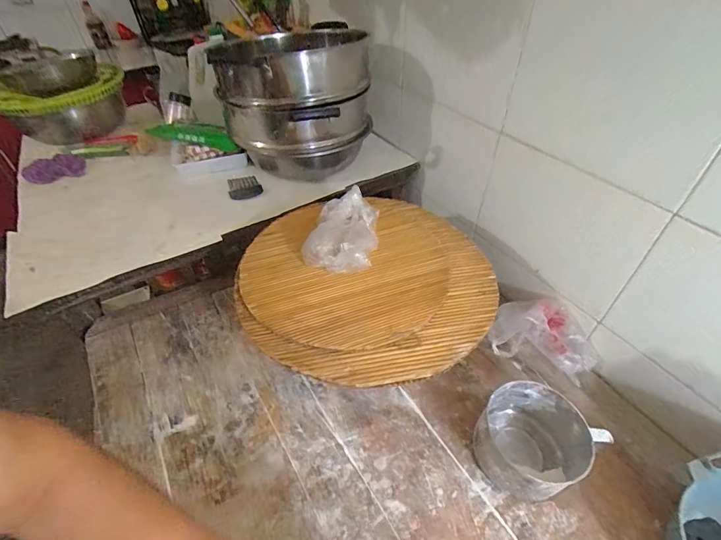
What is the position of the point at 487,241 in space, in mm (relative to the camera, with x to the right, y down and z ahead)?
(298, -67, 873)

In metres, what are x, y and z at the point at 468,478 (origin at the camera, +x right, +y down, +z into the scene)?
(0.161, 0.311, 0.554)

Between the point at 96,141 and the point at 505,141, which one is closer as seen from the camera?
the point at 505,141

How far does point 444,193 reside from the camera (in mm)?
1022

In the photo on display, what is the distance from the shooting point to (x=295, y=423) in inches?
23.93

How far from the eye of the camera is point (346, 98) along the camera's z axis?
0.764 meters

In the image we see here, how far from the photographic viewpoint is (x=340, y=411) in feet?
2.056

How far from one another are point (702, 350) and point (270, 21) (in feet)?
4.287

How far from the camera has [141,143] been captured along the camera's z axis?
3.118 ft

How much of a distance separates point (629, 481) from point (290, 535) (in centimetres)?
50.3

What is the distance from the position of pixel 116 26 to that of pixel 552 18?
5.716 ft

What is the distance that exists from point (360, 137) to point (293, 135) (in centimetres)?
17.4

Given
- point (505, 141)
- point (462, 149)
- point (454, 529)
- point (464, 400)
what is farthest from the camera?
point (462, 149)

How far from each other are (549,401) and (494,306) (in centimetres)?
17.0

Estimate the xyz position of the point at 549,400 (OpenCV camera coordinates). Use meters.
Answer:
(0.299, 0.206, 0.588)

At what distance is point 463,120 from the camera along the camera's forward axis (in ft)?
2.899

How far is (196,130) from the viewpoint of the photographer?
0.901 meters

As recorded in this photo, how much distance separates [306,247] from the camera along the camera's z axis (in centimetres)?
61.8

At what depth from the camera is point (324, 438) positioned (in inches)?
23.32

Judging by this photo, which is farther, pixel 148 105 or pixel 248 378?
pixel 148 105

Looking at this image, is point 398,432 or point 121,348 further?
point 121,348

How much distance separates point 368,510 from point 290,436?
0.520 ft

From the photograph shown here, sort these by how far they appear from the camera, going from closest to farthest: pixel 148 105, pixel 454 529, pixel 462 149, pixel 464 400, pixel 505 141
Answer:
pixel 454 529 < pixel 464 400 < pixel 505 141 < pixel 462 149 < pixel 148 105
